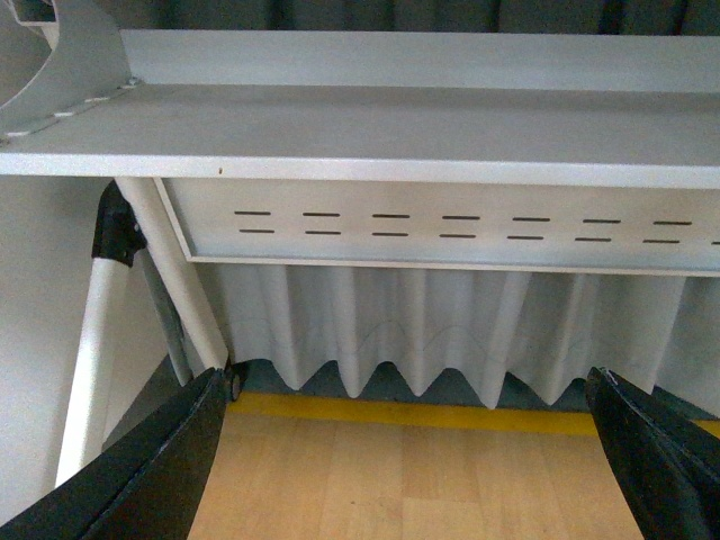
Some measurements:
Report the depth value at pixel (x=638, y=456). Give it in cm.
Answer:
Approx. 8.2 centimeters
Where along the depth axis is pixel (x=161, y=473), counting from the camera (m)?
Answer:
Approx. 0.074 meters
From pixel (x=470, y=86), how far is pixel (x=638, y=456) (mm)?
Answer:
Approx. 539 millimeters
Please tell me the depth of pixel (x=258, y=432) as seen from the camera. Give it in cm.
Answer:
Approx. 76.4 centimeters
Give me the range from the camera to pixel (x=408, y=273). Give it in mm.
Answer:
Approx. 720 millimeters
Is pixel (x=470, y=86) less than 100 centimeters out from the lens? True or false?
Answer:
True
